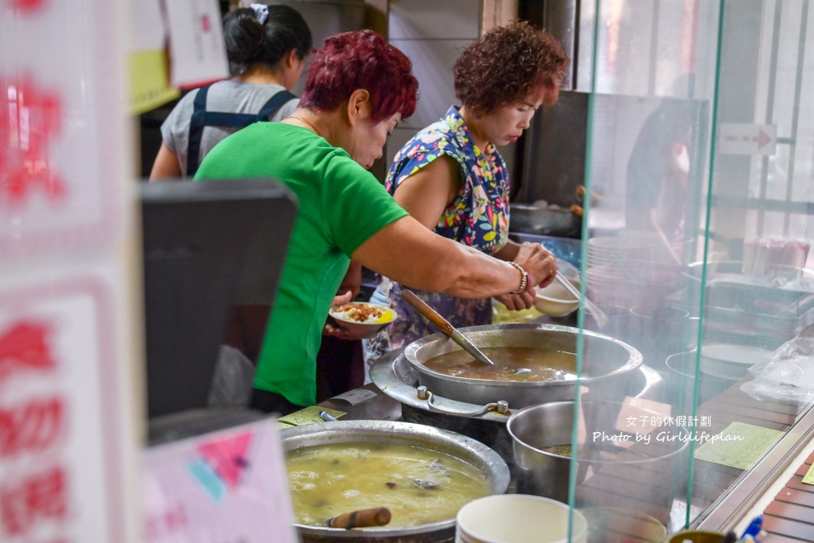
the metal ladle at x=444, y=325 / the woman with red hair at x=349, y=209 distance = 0.43 m.
